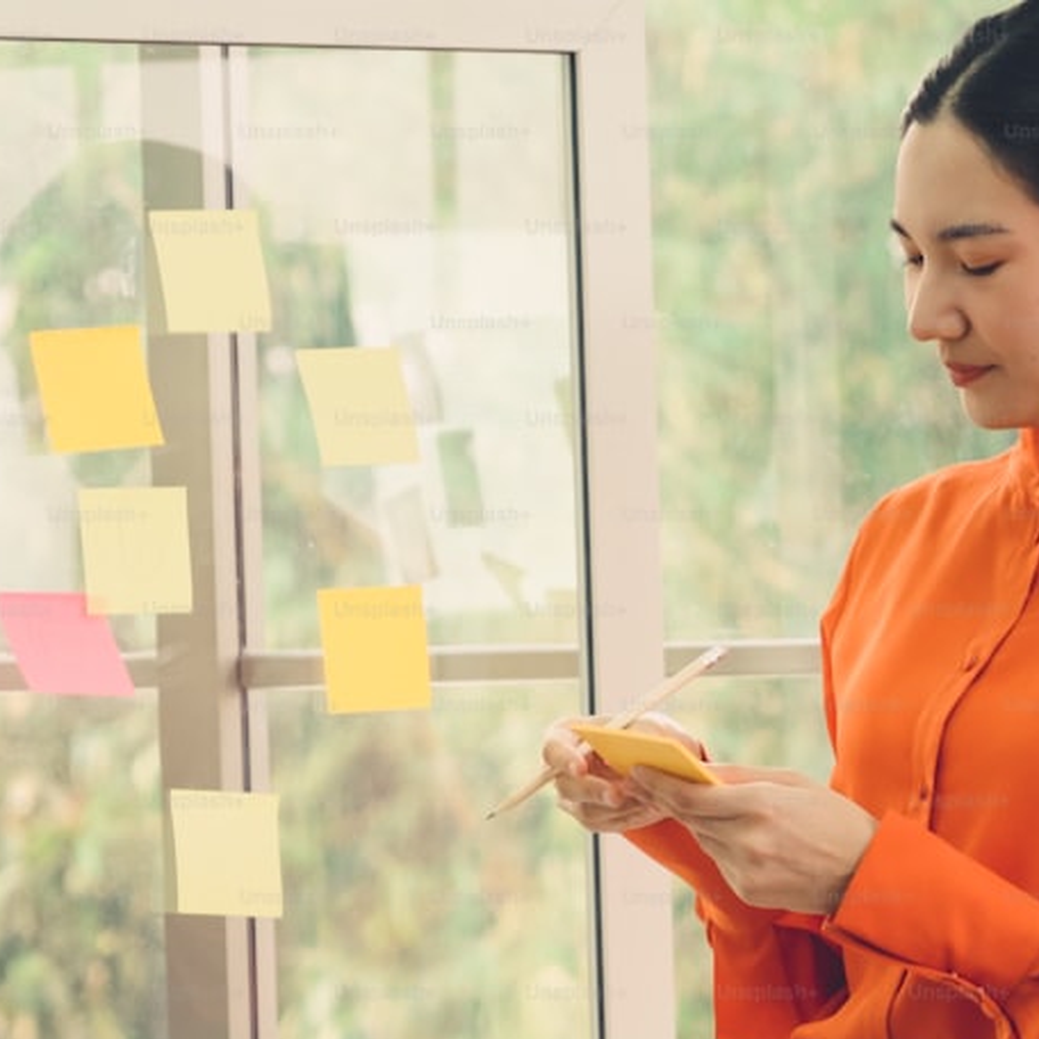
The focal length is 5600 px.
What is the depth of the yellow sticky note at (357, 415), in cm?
362.7
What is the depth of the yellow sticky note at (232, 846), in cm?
362.5
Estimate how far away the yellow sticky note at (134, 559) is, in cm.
360.6
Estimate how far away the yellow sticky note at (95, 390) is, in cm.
359.6
